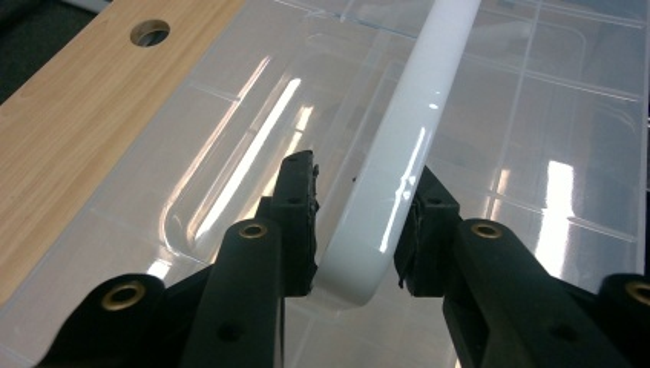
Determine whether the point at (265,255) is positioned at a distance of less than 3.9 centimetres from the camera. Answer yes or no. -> no
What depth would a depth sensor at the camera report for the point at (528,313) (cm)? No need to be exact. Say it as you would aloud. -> five centimetres
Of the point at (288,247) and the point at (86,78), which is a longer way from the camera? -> the point at (86,78)
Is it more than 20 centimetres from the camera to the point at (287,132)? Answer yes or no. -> yes
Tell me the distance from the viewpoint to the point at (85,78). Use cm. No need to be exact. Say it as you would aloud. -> thirty-eight centimetres
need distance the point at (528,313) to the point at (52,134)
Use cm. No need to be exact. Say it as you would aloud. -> forty-four centimetres
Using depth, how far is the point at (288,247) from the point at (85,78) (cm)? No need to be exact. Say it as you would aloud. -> forty-two centimetres
